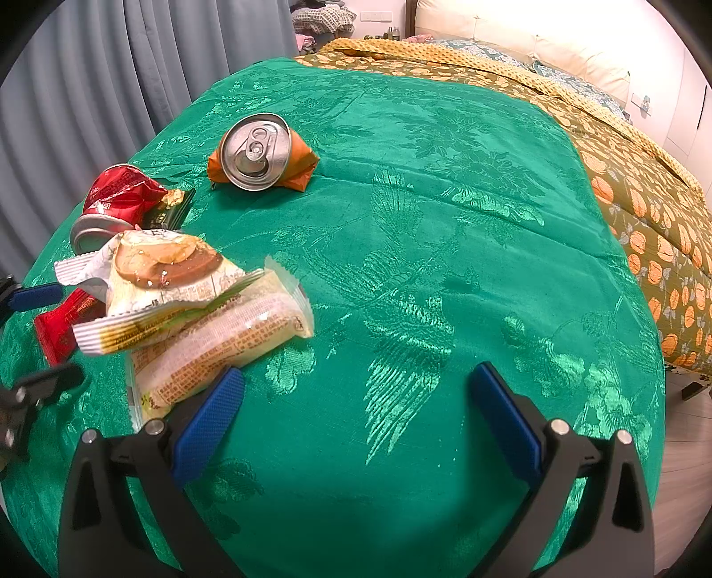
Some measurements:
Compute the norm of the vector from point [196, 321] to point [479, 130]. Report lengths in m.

0.327

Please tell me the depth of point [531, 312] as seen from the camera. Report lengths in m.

0.119

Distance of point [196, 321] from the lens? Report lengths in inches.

4.0

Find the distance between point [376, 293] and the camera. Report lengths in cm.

13.1

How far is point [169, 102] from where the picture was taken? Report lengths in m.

0.785

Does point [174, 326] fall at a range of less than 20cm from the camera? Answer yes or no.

yes

